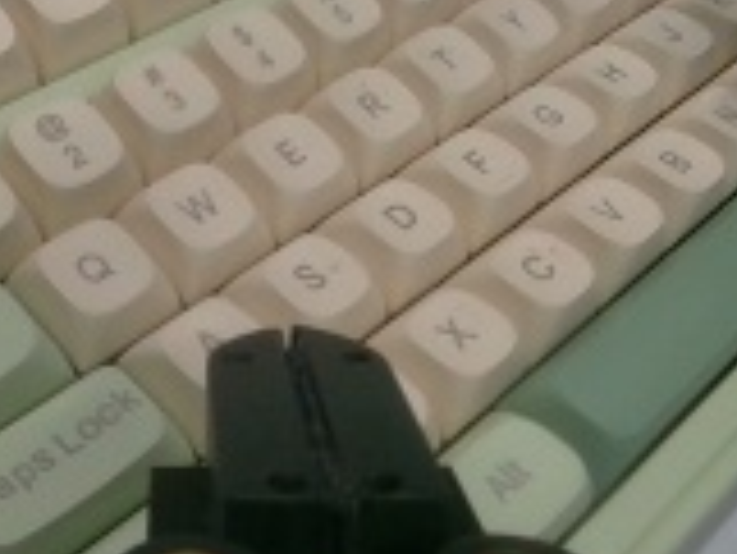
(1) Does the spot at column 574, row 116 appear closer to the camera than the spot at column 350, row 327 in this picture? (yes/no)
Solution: no
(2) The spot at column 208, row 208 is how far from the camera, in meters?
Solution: ~0.143 m
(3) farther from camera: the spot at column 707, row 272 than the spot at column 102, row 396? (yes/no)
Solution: yes
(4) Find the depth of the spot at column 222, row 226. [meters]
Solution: ~0.142 m
